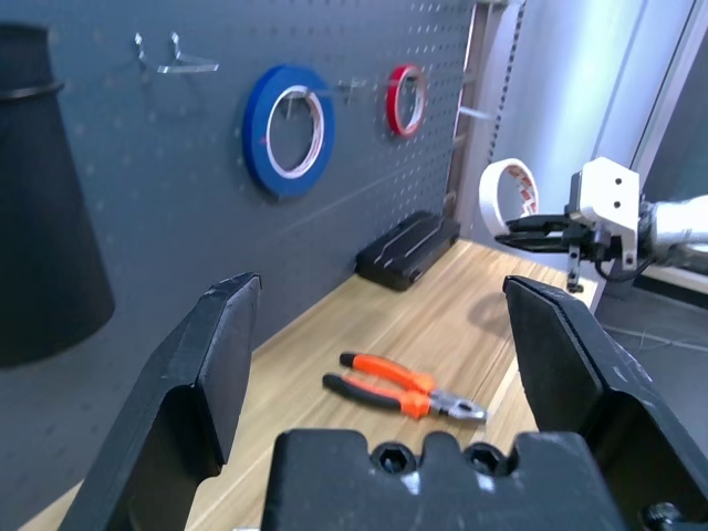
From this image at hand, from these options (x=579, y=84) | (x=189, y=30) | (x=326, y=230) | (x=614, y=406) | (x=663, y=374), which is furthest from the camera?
(x=663, y=374)

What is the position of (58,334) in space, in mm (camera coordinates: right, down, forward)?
(-118, 28, 174)

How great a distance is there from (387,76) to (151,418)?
1.727ft

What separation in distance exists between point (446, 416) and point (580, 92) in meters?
0.724

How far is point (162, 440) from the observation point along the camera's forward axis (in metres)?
0.072

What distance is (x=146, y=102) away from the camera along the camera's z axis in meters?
0.287

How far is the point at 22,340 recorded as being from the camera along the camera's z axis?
0.168 meters

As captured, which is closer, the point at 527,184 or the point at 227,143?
the point at 227,143

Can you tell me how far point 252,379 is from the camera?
0.436m

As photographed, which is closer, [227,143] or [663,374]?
[227,143]

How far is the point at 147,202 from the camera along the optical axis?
0.311m

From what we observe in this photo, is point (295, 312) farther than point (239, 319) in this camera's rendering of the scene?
Yes

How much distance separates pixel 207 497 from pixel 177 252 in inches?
7.51

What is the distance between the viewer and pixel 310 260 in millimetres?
506

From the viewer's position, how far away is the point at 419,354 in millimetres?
479

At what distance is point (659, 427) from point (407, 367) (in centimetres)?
39.8

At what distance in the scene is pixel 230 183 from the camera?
37.0 cm

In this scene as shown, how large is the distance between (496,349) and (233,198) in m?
0.327

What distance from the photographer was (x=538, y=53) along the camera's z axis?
2.761 ft

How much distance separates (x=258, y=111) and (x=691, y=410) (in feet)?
4.762

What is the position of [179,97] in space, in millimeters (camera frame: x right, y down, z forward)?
(-120, -118, 306)

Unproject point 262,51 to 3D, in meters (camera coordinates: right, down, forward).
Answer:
(-0.072, -0.175, 0.355)

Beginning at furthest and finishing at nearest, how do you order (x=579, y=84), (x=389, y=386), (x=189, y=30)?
(x=579, y=84) → (x=389, y=386) → (x=189, y=30)
